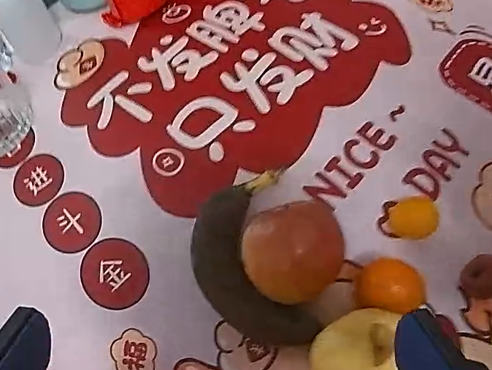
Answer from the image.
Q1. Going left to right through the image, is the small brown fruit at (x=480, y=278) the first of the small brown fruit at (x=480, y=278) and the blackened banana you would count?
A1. No

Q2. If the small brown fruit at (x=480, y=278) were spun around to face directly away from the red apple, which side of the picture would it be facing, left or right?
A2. Right

